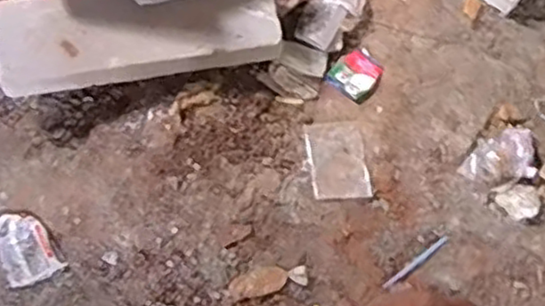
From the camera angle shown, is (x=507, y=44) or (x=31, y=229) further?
(x=507, y=44)

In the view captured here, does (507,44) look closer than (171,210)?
No

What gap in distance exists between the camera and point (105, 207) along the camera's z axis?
4.668 feet

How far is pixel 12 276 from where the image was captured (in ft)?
4.548

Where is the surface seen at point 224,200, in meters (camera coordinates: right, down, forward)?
(-0.097, 0.097, 1.419)

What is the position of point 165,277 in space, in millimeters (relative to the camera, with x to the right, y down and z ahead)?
(-215, 249, 1397)

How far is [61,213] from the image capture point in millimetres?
1422

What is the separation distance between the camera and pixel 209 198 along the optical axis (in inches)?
55.74

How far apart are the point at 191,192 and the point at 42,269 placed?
1.115 ft

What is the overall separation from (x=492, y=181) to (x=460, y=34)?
34.6cm

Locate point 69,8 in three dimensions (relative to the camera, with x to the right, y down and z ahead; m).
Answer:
(-0.422, -0.300, 1.431)

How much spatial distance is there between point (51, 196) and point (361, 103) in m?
0.686

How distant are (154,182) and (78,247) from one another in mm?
204

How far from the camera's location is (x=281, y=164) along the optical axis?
4.751 feet

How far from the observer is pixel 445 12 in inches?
63.10

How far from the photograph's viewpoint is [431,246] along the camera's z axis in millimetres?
1436

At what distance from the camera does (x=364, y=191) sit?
1.448m

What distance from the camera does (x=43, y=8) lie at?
1422mm

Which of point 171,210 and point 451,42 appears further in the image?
point 451,42

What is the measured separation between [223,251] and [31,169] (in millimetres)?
437

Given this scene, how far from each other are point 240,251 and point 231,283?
6.7cm
